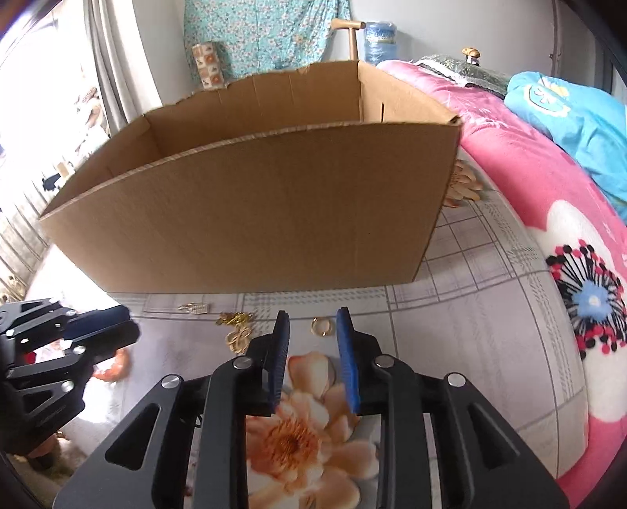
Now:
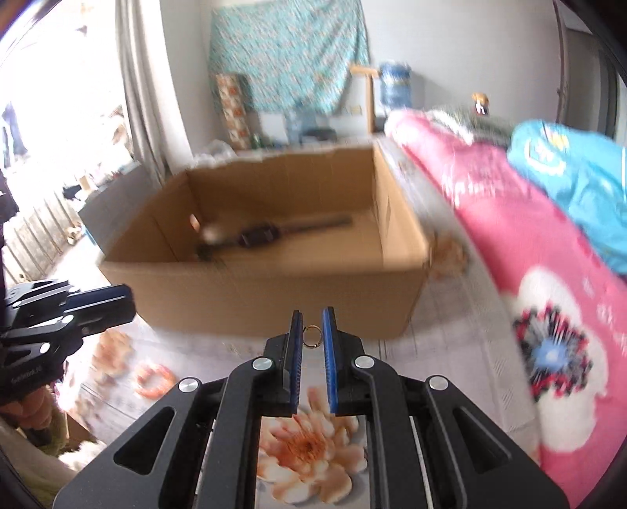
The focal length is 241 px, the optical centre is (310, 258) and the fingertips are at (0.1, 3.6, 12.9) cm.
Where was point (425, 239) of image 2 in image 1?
[443, 110]
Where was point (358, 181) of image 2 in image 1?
[342, 99]
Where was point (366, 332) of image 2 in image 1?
[368, 274]
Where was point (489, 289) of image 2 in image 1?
[513, 219]
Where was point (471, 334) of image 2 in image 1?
[503, 270]
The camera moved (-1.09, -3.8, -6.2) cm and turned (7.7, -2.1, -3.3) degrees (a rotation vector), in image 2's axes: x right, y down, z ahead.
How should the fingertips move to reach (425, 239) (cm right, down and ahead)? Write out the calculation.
Match in image 1: (443, 110)
Lens distortion: too large to triangulate
Depth by eye ≈ 14.2 cm
Right of the camera ≈ 7.3 cm
Down from the camera ≈ -1.2 cm
Offset = (right, down, depth) - fingertips = (7.3, -1.2, 14.2) - (0.1, 3.6, 12.9) = (7.2, -4.8, 1.3) cm
Between the fingers? no
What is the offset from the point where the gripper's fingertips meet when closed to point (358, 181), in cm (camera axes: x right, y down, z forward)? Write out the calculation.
Match in image 1: (342, 99)
Lens distortion: too large to triangulate
Depth by eye ≈ 33.1 cm
Right of the camera ≈ 6.8 cm
Down from the camera ≈ -11.1 cm
Offset = (right, down, depth) - fingertips = (6.8, -11.1, 33.1) - (0.1, 3.6, 12.9) = (6.7, -14.7, 20.2) cm
Between the fingers? no
